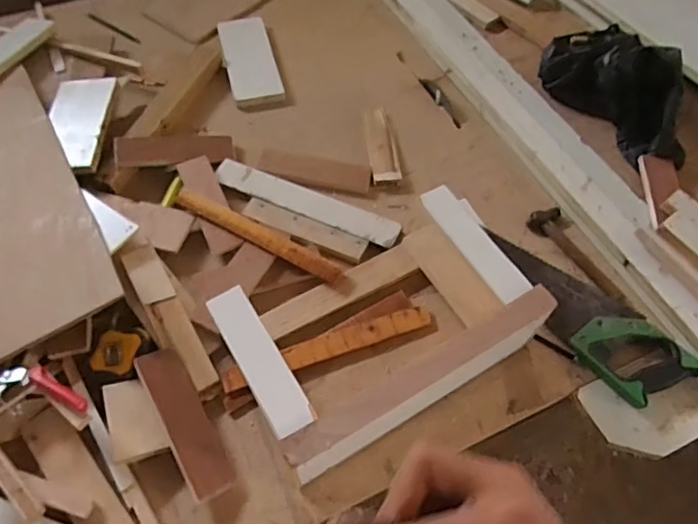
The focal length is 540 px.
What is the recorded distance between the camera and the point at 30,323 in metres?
0.695

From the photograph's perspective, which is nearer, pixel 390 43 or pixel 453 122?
pixel 453 122

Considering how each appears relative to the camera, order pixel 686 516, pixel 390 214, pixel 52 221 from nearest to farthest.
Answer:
pixel 52 221
pixel 390 214
pixel 686 516

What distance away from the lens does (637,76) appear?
0.931 m

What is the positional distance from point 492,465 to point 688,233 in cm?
68.7

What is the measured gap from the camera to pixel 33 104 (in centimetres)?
93.8

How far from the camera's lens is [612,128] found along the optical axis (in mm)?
982

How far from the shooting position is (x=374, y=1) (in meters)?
1.208

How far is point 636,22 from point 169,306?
1.148m

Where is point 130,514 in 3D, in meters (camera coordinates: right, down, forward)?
(-0.254, 0.294, 0.630)

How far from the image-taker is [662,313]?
777 mm

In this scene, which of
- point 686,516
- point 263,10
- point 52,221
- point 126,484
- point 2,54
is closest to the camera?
point 126,484

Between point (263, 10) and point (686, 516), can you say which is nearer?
point (263, 10)

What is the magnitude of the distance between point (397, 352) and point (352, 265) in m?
0.149

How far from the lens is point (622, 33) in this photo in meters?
1.060

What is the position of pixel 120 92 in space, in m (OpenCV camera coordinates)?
(-0.425, -0.314, 1.004)

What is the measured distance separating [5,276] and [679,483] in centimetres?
157.5

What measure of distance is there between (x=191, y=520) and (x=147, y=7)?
1.066m

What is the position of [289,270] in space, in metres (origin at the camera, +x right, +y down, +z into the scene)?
(-0.088, 0.012, 0.799)

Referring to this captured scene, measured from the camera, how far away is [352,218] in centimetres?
86.8

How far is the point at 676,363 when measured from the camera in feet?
2.363

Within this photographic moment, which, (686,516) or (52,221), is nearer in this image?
(52,221)

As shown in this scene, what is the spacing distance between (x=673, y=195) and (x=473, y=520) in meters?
0.788
